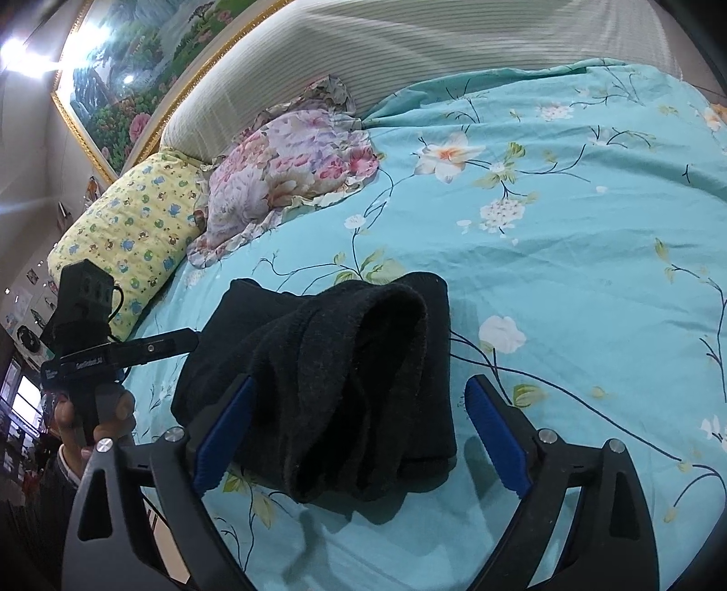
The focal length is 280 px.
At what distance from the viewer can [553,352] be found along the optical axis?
0.13 metres

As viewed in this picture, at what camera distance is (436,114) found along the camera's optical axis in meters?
0.39

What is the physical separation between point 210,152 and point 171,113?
1.426 ft

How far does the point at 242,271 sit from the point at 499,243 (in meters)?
0.39

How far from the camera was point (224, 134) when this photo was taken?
1.790 ft

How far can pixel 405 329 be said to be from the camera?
0.399 ft

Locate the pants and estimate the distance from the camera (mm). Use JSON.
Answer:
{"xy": [336, 387], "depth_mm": 106}

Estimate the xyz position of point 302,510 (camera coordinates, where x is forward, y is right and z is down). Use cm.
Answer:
(14.2, -3.8, 13.8)

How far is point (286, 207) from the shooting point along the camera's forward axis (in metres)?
0.47

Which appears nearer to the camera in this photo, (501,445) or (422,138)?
(501,445)

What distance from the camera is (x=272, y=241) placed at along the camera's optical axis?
1.446 feet

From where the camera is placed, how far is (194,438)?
0.222 feet

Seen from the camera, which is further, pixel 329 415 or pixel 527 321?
pixel 527 321

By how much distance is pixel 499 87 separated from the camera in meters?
0.35

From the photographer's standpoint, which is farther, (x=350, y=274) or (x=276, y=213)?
(x=276, y=213)

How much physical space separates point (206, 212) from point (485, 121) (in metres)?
0.64

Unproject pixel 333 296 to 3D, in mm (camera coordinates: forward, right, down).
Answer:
(131, -13, -2)

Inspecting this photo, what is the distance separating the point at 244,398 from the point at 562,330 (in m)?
0.17
